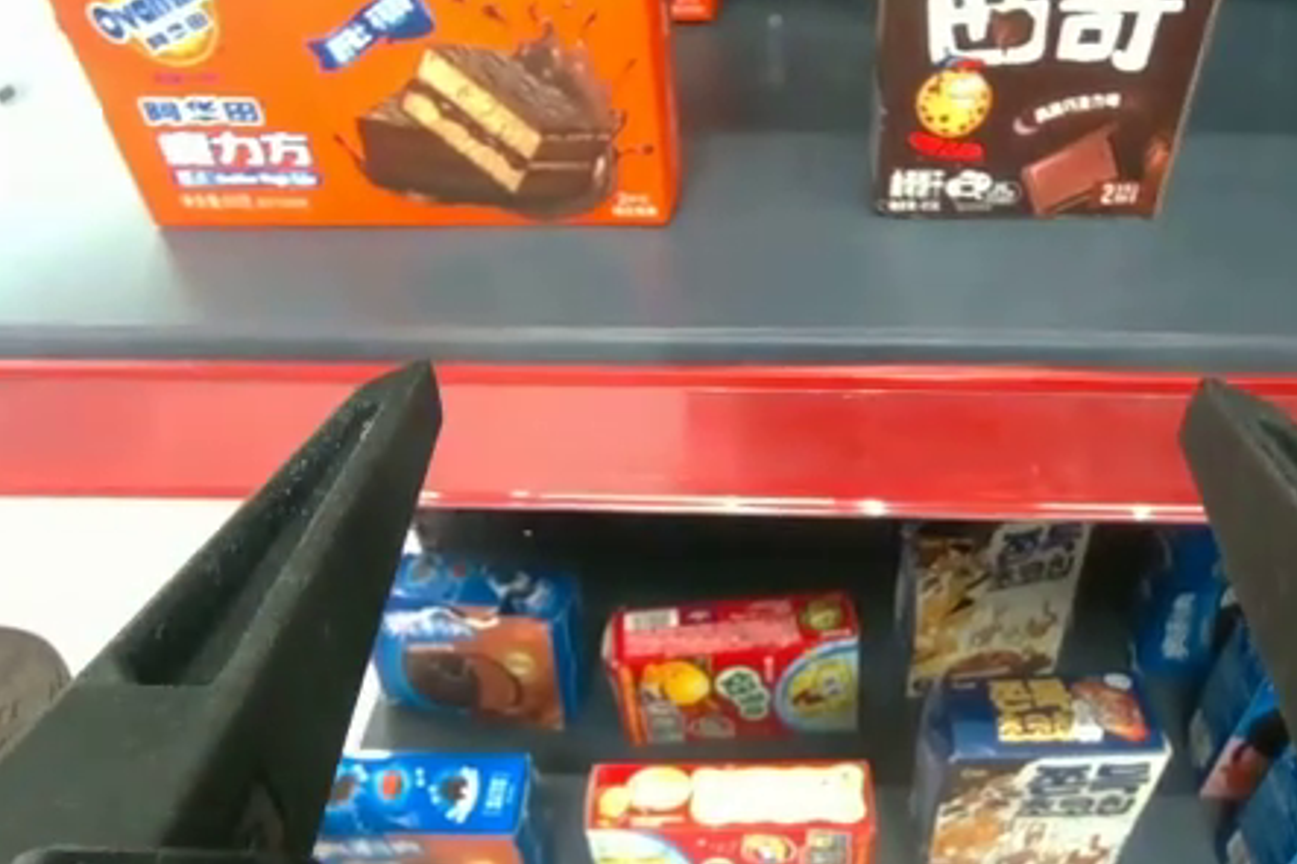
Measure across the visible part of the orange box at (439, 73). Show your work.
Actual span ~ 17.7 cm
Edges: (89, 73), (668, 73)
Span in the image = 668 - 89 = 579 px
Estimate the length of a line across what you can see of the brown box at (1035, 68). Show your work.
Actual span ~ 9.1 cm
Edges: (879, 68), (1195, 68)
Span in the image = 1195 - 879 = 316 px
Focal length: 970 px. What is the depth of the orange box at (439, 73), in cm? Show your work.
Depth = focal length * actual span / span in the image = 970 * 17.7 / 579 = 29.7 cm
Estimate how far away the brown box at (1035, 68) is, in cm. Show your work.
Depth = focal length * actual span / span in the image = 970 * 9.1 / 316 = 27.9 cm
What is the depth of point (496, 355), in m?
0.268
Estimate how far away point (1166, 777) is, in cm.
61.5
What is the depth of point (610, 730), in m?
0.641
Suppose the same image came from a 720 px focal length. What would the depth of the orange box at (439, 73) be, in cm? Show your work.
Depth = focal length * actual span / span in the image = 720 * 17.7 / 579 = 22.0 cm
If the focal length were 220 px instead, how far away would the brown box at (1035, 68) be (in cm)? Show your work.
Depth = focal length * actual span / span in the image = 220 * 9.1 / 316 = 6.3 cm
